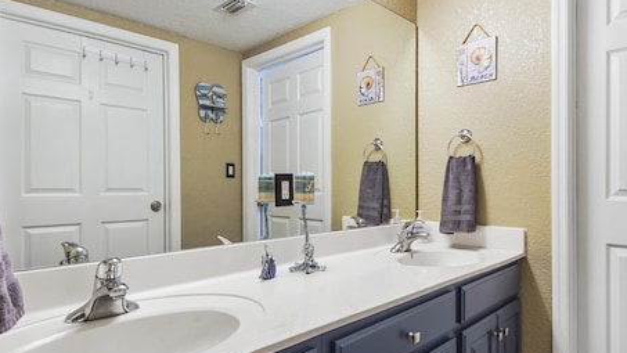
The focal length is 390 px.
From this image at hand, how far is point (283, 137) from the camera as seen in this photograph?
1.50m

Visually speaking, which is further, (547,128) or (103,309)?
(547,128)

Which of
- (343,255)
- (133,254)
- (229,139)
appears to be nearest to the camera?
(133,254)

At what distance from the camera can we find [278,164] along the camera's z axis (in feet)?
4.86

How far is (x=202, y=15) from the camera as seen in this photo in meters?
1.29

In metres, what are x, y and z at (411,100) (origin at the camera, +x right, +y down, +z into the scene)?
(0.52, -0.40, 1.98)

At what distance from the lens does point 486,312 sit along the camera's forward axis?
1.37 meters

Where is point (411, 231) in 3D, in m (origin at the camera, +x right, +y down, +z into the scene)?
(0.44, 0.25, 1.69)

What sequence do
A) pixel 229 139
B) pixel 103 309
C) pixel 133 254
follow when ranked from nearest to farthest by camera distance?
pixel 103 309 → pixel 133 254 → pixel 229 139

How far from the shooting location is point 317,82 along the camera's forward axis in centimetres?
163

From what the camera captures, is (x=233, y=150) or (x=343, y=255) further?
(x=343, y=255)

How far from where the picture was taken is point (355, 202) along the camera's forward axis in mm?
1779

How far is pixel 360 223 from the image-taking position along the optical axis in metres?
1.78

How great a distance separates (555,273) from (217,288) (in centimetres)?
129

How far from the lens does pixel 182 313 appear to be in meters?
0.96

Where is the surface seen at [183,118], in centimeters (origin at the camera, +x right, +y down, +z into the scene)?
(-39, -18, 124)

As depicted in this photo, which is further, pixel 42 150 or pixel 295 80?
pixel 295 80

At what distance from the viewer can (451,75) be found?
1.84 m

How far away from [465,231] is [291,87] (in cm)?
99

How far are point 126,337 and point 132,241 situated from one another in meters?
0.30

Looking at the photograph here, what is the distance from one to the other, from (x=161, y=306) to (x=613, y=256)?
5.16 feet

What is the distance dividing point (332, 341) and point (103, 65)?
3.05 ft

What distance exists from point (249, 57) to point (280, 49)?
0.51 ft
